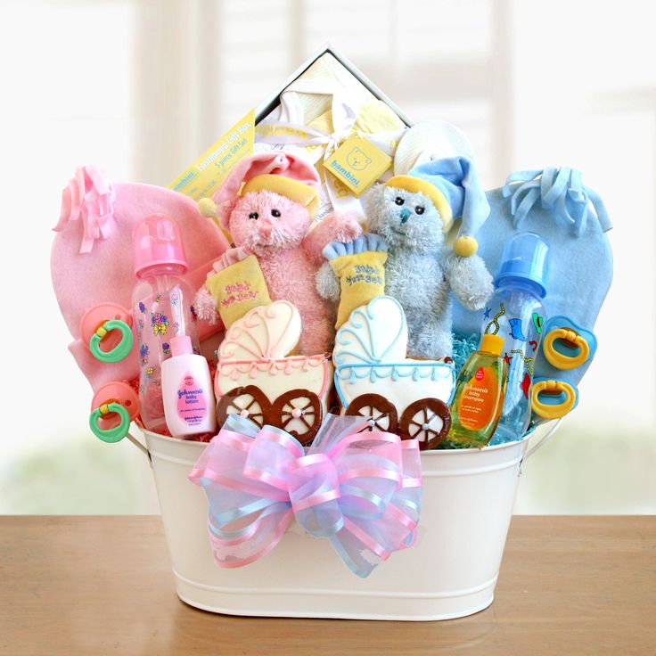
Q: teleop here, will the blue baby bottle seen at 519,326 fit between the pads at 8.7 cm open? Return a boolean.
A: True
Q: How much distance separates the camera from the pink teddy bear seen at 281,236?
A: ~111.4 cm
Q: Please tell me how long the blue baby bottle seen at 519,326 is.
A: ~18.4 cm
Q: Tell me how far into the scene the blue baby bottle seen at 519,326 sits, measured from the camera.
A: ~110.8 cm
